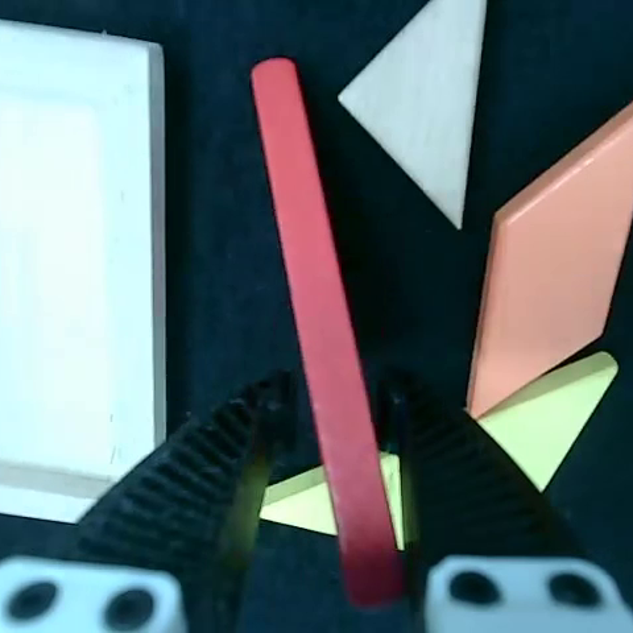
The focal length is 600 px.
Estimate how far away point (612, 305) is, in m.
0.138
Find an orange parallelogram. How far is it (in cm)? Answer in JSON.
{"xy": [562, 256], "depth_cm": 12.4}
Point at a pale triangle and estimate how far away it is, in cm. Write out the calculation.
Pixel: (423, 99)
Endpoints: (338, 99), (473, 114)
Apparent size = sqrt((473 - 338)^2 + (114 - 99)^2) = 136 px
Real size ≈ 2.5 cm
Depth = focal length * real size / apparent size = 600 * 2.5 / 136 = 11.0 cm
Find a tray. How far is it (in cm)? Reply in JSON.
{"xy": [34, 251], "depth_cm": 13.4}
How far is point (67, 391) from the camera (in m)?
0.151
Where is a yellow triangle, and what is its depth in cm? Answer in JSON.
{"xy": [538, 434], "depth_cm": 14.5}
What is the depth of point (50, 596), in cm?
7.2
